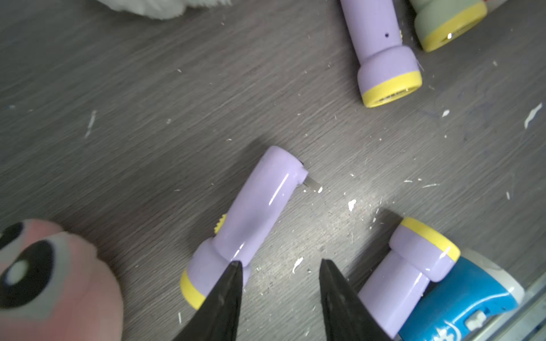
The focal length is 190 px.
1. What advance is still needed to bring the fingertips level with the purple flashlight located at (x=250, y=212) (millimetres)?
44 millimetres
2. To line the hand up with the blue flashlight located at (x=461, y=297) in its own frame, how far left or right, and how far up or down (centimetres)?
right: 16 centimetres, down: 8 centimetres
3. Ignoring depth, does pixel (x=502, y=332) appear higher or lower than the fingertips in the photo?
lower
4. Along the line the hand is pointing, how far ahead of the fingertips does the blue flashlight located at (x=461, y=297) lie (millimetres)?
34 millimetres
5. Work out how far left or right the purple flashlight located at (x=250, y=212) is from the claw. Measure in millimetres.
left: 19 millimetres
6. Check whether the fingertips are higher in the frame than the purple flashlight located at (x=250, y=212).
no
